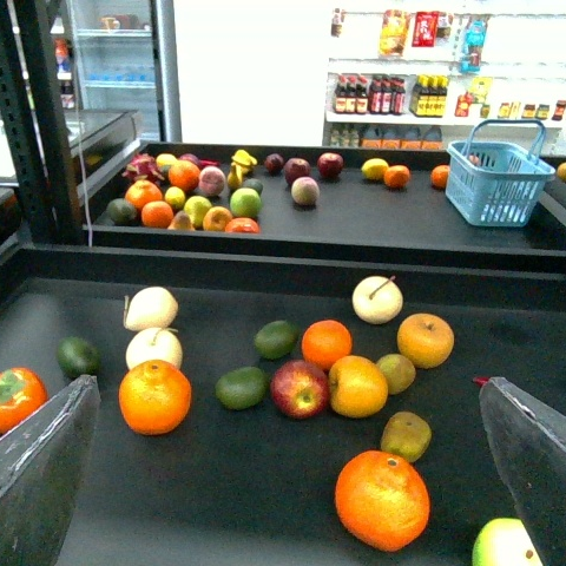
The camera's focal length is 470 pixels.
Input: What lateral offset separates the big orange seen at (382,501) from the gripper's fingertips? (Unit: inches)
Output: right 5.1 in
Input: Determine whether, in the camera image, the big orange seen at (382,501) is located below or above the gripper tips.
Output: below
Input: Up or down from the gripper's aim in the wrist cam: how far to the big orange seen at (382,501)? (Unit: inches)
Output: down 14.1 in
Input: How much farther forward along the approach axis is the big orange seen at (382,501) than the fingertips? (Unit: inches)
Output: 9.0 in
